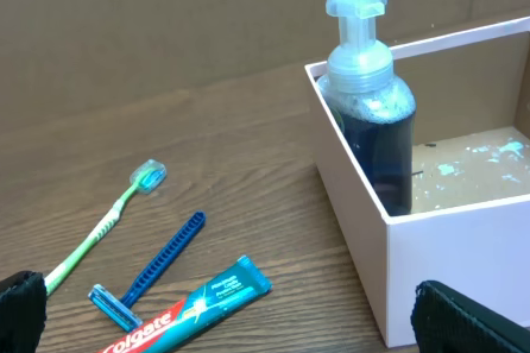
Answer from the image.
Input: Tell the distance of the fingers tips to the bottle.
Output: 19.0 cm
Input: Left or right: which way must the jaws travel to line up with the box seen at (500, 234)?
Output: Right
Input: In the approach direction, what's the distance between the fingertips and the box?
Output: 7.1 cm
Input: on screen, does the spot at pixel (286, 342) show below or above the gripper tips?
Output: Below
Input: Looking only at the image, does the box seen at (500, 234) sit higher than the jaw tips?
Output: Yes
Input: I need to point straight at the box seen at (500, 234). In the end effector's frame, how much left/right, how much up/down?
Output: 12.5 cm to the right, 3.6 cm down
